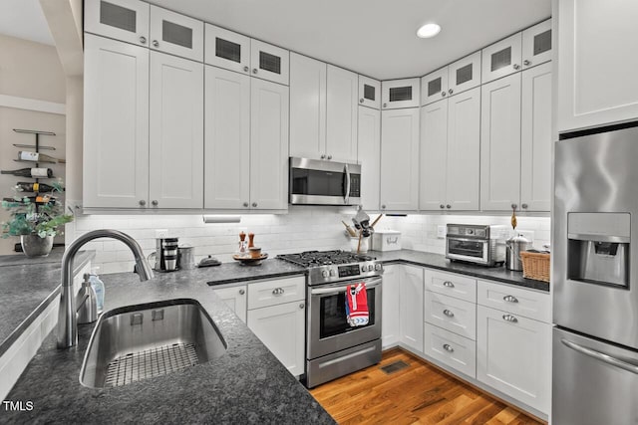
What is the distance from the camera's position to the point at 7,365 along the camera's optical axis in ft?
2.56

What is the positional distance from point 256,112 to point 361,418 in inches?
95.6

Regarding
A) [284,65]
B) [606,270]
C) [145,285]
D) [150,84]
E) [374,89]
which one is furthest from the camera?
[374,89]

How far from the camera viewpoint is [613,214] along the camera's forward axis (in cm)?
152

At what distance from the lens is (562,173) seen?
5.65 ft

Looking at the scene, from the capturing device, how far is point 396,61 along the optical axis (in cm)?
303

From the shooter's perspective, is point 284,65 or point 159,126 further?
point 284,65

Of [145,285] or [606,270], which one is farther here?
[145,285]

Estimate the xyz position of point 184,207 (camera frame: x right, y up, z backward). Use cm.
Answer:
(-100, 4, -237)

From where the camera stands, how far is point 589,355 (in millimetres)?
1611

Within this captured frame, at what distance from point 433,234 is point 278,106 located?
7.00 feet

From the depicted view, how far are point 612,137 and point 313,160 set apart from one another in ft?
6.69

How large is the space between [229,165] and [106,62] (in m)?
1.03

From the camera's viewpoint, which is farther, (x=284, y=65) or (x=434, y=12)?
(x=284, y=65)

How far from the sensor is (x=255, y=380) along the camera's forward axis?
841mm

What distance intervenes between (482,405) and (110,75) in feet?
11.3

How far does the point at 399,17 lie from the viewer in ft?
7.71

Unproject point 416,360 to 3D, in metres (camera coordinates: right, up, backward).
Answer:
(0.89, -1.36, -2.92)

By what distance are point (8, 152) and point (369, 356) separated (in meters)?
3.70

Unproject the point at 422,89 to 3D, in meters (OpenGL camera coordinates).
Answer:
(1.08, 1.30, -3.34)

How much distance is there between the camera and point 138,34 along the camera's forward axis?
7.18 ft

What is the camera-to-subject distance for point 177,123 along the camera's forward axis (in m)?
2.34

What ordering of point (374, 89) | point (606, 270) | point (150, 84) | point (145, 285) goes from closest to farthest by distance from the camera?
point (606, 270) → point (145, 285) → point (150, 84) → point (374, 89)
